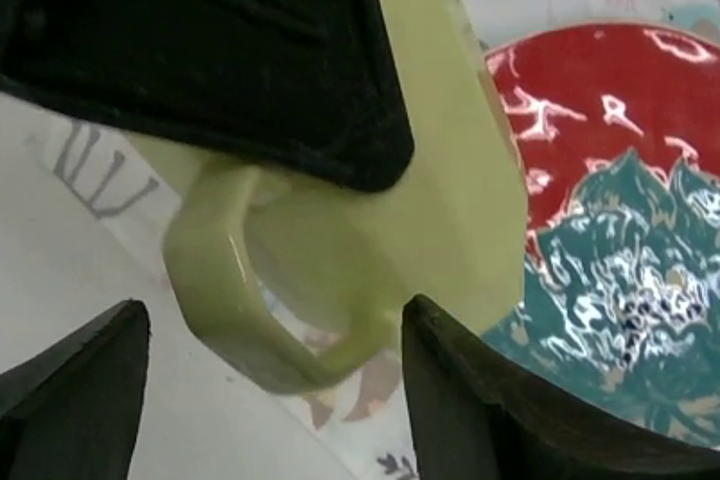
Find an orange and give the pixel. no orange in view
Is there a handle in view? yes
